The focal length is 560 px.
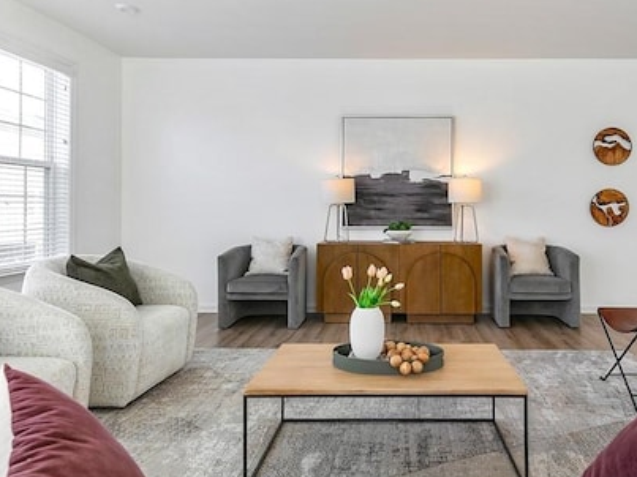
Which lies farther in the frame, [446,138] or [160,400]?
[446,138]

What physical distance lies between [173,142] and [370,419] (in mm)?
4228

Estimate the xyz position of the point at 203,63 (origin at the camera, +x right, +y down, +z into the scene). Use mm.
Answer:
(-1220, -1883, 6146)

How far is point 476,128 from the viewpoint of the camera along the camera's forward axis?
18.9 feet

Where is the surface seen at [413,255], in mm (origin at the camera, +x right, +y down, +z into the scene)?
(932, 158, 5454)

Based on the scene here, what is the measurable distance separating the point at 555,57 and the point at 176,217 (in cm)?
436

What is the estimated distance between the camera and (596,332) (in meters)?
4.86

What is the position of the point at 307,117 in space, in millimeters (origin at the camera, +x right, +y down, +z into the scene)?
(-107, -1297, 6017)

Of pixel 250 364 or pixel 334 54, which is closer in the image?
pixel 250 364

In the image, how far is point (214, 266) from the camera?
246 inches

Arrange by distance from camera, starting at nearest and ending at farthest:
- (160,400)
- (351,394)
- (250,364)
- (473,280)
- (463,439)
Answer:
(351,394)
(463,439)
(160,400)
(250,364)
(473,280)

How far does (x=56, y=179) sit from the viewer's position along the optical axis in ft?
17.5

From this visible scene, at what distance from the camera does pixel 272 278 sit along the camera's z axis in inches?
214

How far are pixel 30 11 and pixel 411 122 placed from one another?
3511 mm

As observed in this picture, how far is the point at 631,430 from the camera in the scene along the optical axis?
97cm

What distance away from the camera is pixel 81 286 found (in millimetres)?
3432

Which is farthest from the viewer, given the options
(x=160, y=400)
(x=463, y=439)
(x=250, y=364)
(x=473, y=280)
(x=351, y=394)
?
(x=473, y=280)

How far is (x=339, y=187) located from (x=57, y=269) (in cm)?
268

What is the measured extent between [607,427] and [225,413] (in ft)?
6.59

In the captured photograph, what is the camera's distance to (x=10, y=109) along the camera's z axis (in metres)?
4.72

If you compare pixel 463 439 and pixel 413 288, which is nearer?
pixel 463 439

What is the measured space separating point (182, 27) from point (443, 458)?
13.7 ft

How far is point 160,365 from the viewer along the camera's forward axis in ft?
11.9
